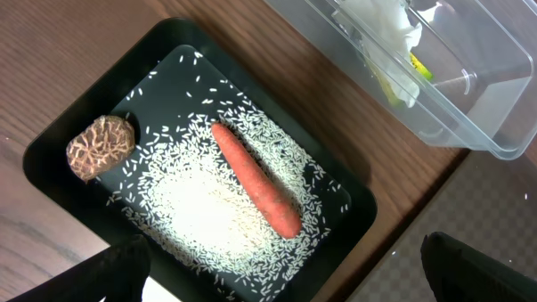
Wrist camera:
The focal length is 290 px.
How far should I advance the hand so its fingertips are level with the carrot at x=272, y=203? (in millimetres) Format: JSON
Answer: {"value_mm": 154}
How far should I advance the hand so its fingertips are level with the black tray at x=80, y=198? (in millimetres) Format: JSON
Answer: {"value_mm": 146}
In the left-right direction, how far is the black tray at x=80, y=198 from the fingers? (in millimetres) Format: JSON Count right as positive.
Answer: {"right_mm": -190}
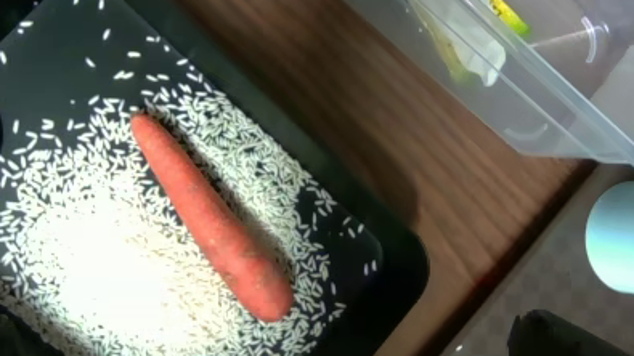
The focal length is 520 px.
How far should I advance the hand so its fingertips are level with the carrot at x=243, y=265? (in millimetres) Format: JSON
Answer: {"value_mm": 153}
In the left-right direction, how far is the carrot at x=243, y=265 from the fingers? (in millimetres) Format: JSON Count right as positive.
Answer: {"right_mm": -11}
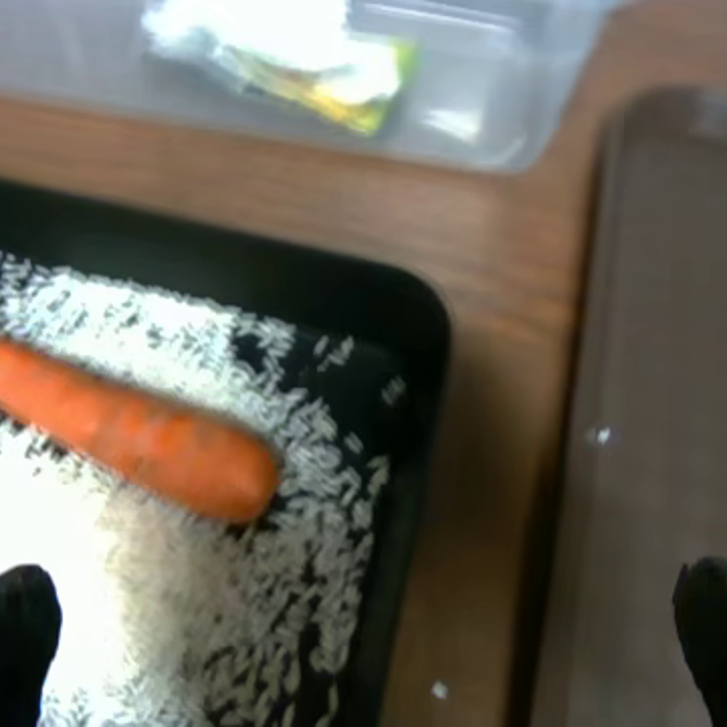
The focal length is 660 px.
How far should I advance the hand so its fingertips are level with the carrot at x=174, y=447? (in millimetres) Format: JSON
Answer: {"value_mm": 98}
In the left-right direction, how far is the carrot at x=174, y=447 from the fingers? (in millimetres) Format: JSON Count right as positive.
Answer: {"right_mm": -58}
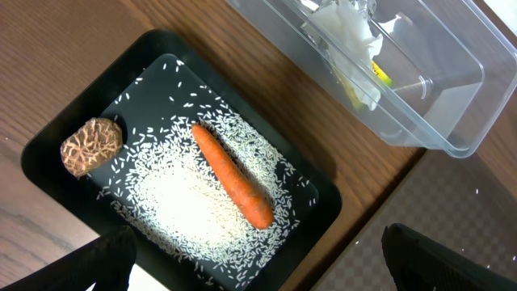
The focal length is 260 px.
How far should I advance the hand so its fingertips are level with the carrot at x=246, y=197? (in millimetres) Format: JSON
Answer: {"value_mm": 154}
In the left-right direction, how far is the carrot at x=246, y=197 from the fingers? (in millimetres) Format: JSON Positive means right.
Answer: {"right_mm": -13}
